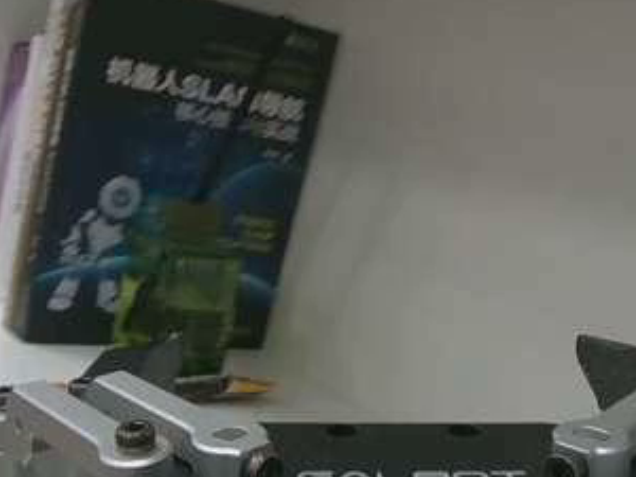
[request] How far away does the point at [509, 249] sit from the point where this was shot? (in cm) Answer in JSON.
[reply] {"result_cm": 50.3}
[request] How far away does the point at [193, 378] sit from the point where this was shot? (in cm) Answer in JSON.
[reply] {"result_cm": 53.9}
[request] How far away does the point at [187, 3] sit from the point where this was shot? (in cm) Answer in JSON.
[reply] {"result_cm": 57.6}
[request] How far away does the point at [367, 198] sit from the point where this was shot? (in cm) Answer in JSON.
[reply] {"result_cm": 60.1}
[request] How far away does the point at [448, 376] sit from the point where this was shot? (in cm) Answer in JSON.
[reply] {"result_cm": 53.3}
[request] How far away does the point at [312, 346] sit from the point where this was shot? (in cm) Answer in JSON.
[reply] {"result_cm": 63.4}
[request] What's the camera's distance to the point at [289, 132]? (in cm) Answer in JSON.
[reply] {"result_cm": 63.7}
[request] Straight-line distance, the point at [187, 3] to the point at [312, 346]? (in cm) Answer in JSON.
[reply] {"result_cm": 26.8}
